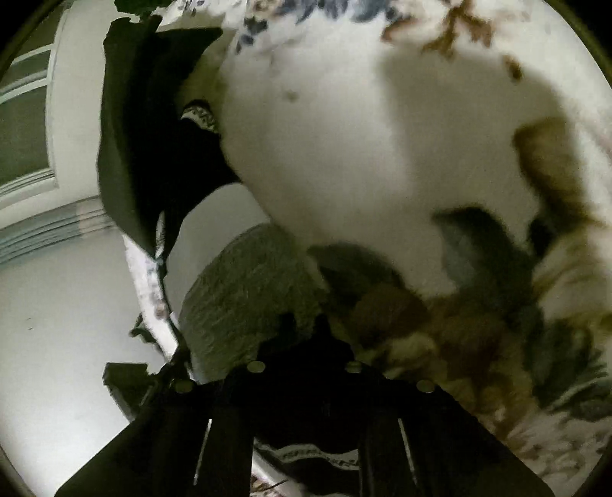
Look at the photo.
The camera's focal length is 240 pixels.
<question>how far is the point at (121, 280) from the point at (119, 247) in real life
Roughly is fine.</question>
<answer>It comes to 0.3 m.</answer>
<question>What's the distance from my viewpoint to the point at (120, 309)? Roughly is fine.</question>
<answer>The depth is 1.4 m.</answer>
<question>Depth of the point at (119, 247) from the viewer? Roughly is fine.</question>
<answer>The depth is 1.6 m.</answer>
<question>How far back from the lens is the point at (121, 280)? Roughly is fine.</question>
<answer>Roughly 1.5 m from the viewpoint.</answer>
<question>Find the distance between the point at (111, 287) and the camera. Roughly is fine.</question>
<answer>The point at (111, 287) sits about 1.4 m away.</answer>
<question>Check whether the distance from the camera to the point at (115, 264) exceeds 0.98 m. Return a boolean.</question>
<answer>true</answer>
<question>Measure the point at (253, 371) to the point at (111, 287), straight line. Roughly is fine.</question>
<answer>I'd say 2.1 m.</answer>
